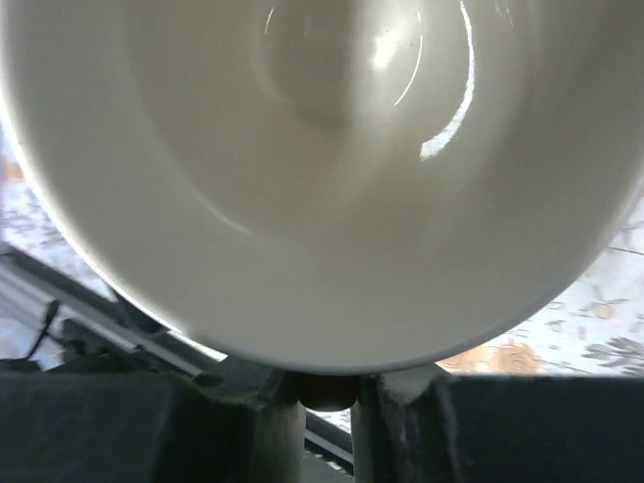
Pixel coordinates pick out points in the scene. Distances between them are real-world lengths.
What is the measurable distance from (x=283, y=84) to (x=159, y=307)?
0.090m

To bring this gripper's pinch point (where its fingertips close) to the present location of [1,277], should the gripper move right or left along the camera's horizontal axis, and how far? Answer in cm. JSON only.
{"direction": "left", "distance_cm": 46.2}

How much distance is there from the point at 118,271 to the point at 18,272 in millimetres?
672

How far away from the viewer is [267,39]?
0.427 ft

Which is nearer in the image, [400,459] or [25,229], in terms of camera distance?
[400,459]

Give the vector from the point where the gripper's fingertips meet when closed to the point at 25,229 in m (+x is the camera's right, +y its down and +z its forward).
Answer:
(-0.393, -0.035, 0.427)

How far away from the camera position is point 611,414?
0.030m

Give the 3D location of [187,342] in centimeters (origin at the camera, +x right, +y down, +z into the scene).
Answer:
(-14.0, 10.5, 45.4)

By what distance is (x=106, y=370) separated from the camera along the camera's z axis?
1.577 feet

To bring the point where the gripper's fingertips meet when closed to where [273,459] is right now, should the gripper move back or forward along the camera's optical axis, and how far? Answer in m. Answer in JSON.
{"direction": "back", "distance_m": 0.089}

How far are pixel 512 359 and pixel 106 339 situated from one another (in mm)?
445

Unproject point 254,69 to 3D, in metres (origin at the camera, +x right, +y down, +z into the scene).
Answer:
(-0.020, -0.051, 0.129)

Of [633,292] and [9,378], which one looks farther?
[633,292]

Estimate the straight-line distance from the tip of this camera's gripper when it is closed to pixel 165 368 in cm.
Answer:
38.5

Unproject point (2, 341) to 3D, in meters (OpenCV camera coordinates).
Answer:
(-0.482, 0.151, 0.659)

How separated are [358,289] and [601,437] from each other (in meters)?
0.059

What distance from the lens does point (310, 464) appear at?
386 mm

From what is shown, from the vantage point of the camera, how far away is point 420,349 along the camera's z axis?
7.3 centimetres

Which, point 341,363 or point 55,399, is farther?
point 341,363

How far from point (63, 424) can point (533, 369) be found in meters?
0.303

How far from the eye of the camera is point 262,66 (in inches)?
5.17

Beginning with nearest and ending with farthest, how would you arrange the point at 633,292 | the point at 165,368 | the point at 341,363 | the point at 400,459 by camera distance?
the point at 400,459 < the point at 341,363 < the point at 633,292 < the point at 165,368

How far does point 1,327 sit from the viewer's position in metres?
0.652

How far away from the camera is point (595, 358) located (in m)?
0.261

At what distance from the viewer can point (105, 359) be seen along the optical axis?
1.626 ft

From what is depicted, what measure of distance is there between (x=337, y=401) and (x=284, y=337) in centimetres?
3.6

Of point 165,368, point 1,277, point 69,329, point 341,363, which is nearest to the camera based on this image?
point 341,363
